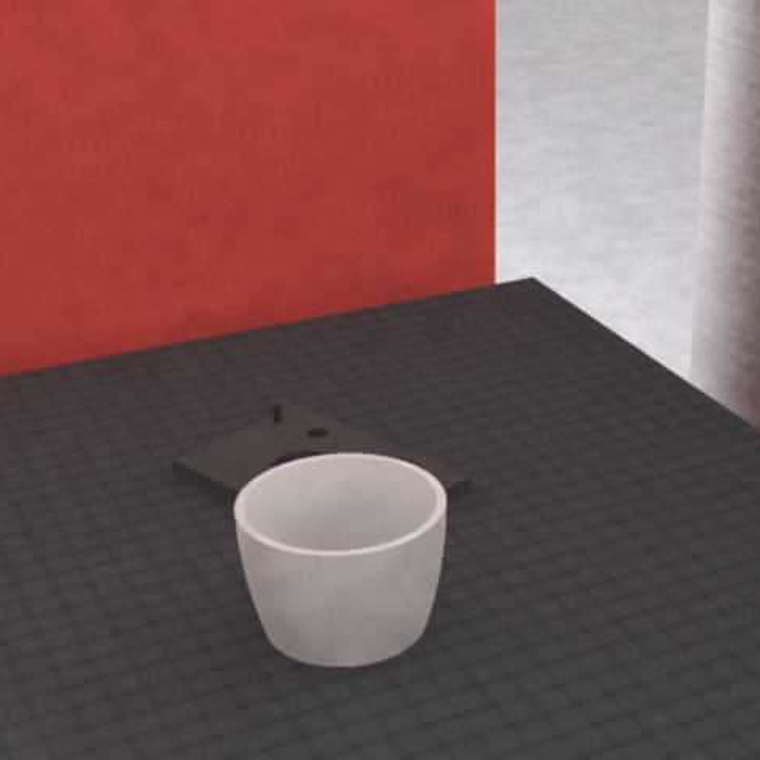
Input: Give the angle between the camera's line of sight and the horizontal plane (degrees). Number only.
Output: 25
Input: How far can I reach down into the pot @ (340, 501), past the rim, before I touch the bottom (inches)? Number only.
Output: 2.8
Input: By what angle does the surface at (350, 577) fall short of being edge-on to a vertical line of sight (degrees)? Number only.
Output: 4
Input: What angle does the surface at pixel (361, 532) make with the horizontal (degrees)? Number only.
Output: 79
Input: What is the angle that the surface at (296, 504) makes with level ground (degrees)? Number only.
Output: 84
